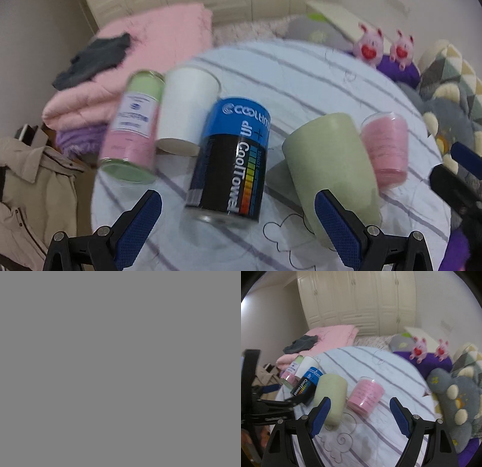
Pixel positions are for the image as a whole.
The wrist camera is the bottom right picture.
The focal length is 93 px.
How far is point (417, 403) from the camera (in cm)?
19.5
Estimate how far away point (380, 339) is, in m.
1.39
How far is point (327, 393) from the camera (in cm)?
17.8
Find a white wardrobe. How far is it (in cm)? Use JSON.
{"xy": [358, 301], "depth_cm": 134.9}
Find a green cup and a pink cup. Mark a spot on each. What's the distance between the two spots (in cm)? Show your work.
Green cup: at (331, 394), depth: about 17.8 cm
Pink cup: at (366, 394), depth: about 18.1 cm
Gap across the image: about 6.9 cm
Depth gap = 18.1 - 17.8 = 0.3 cm
Distance = sqrt(gap across the image^2 + depth gap^2) = sqrt(6.9^2 + 0.3^2) = 6.9 cm
